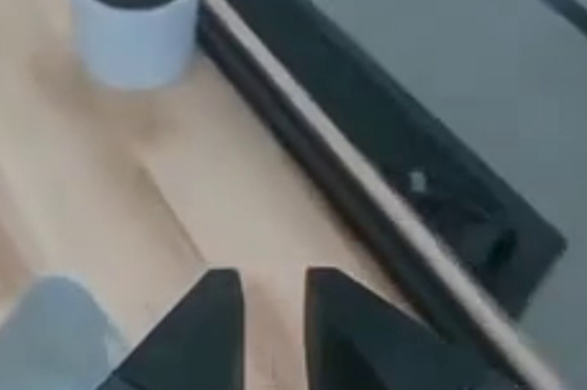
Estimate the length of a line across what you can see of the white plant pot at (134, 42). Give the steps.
True size ~ 8.9 cm
Opposite edges: (73, 17), (196, 17)
Size in the image = 196 - 73 = 123 px
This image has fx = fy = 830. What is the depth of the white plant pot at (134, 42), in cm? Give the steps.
Depth = focal length * true size / size in the image = 830 * 8.9 / 123 = 60.1 cm
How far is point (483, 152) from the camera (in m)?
1.855
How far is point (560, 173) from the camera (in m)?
1.824
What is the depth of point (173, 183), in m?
0.577
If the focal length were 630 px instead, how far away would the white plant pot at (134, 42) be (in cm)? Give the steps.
Depth = focal length * true size / size in the image = 630 * 8.9 / 123 = 45.6 cm
